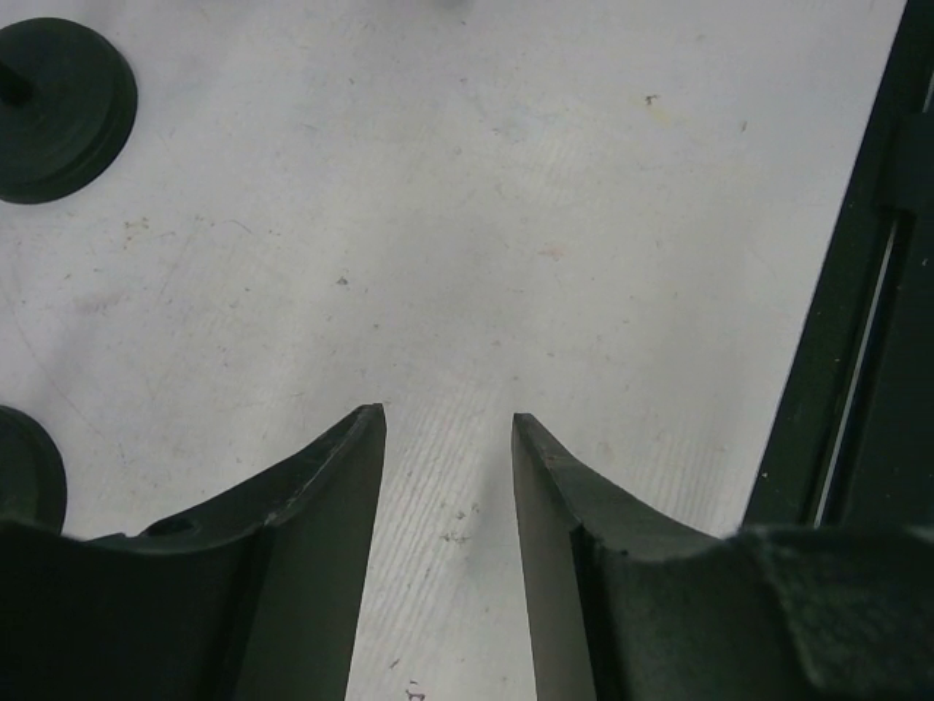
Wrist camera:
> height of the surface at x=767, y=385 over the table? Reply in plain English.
It's 0 mm up.
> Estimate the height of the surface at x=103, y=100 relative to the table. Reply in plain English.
It's 16 mm up.
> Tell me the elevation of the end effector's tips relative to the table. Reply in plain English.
I'd estimate 130 mm.
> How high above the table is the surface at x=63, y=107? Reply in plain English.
Its height is 18 mm.
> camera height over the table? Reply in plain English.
It's 278 mm up.
